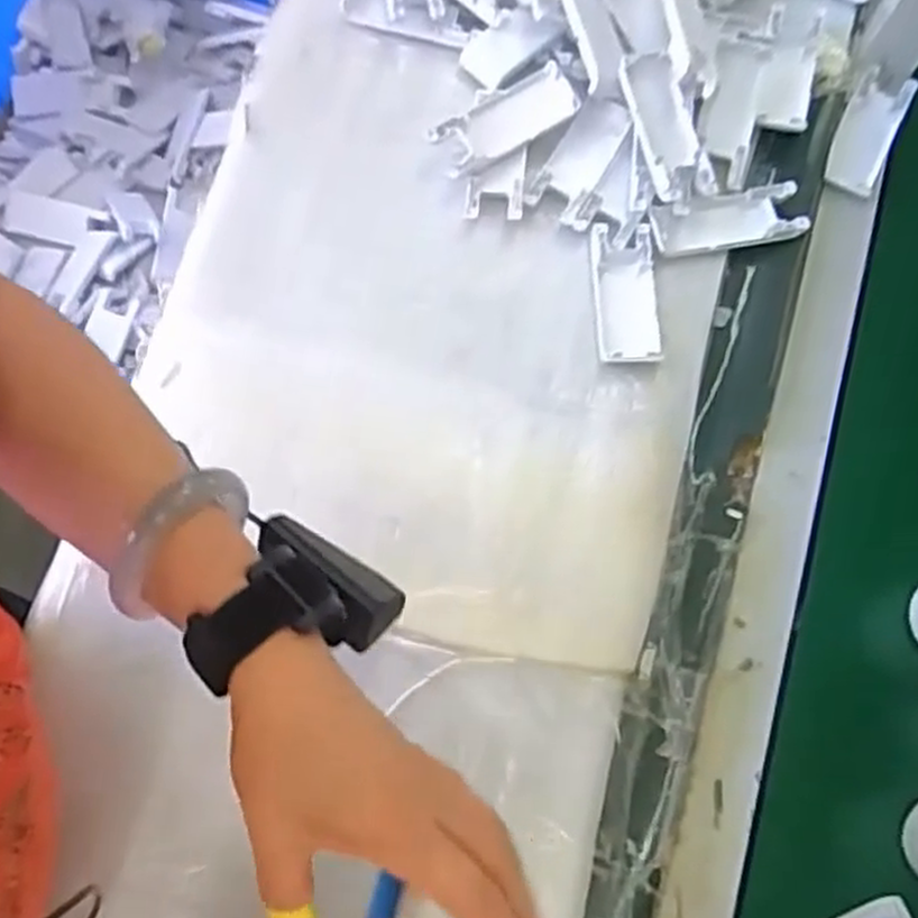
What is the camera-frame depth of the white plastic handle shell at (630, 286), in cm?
58.0
